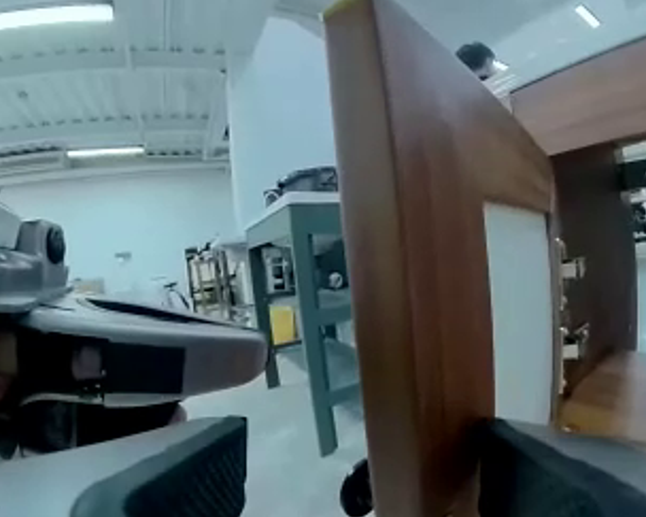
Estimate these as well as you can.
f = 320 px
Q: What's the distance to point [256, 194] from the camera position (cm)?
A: 305.2 cm
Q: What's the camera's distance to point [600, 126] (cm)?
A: 18.4 cm
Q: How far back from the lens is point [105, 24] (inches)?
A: 89.8 in
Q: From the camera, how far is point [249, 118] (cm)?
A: 304.5 cm
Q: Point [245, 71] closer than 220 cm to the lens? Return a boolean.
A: False
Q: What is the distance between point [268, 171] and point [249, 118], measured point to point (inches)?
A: 22.3 in
